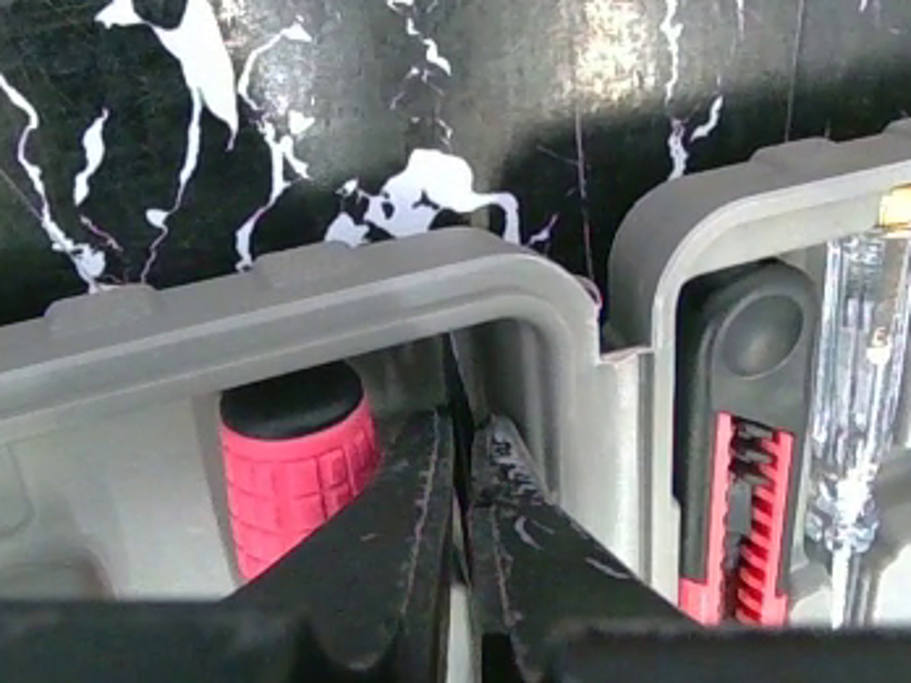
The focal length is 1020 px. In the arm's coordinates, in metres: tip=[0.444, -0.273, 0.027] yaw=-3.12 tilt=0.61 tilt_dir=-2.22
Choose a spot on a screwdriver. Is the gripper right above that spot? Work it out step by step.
Screwdriver: pixel (873, 262)
Spot straight below the gripper: (424, 395)
Gap right in the image ≈ 0.065 m
Gap up in the image ≈ 0.022 m
Image right, in the arm's axes = (cos(yaw), sin(yaw)) = (cos(-3.12), sin(-3.12)) = (-1.000, -0.022)
Image up, in the arm's axes = (-sin(yaw), cos(yaw)) = (0.022, -1.000)
Move = gap right * image right + gap up * image up = 0.065 * (-1.000, -0.022) + 0.022 * (0.022, -1.000) = (-0.065, -0.023) m
Target = tip + move = (0.444, -0.273) + (-0.065, -0.023) = (0.379, -0.296) m
Length of the move = sqrt((-0.065)^2 + (-0.023)^2) = 0.069 m
Lined up (within 0.02 m)? 0.069 >= 0.02, so no
